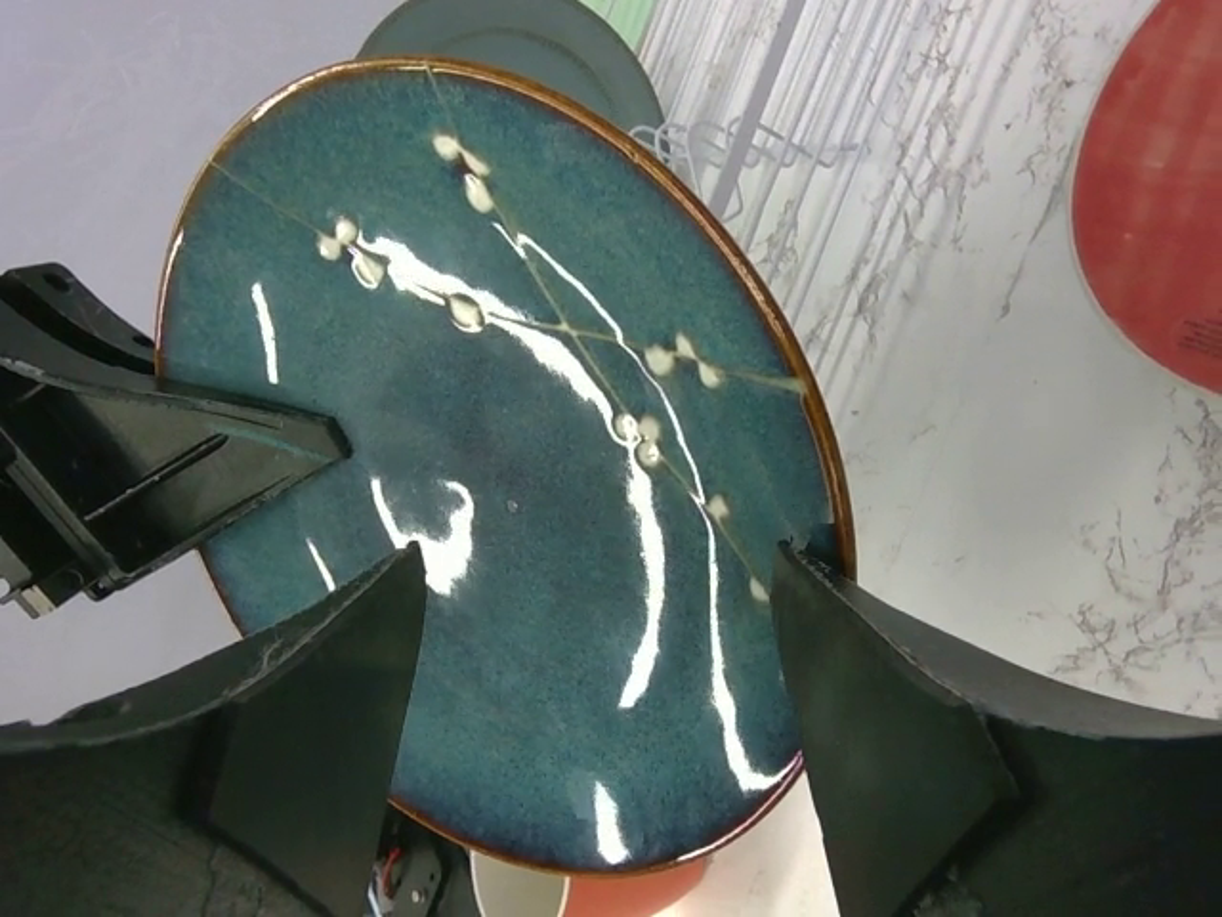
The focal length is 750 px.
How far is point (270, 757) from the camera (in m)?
0.081
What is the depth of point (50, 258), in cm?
64.9
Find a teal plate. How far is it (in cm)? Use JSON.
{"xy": [426, 256], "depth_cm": 18.5}
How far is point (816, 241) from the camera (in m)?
0.428
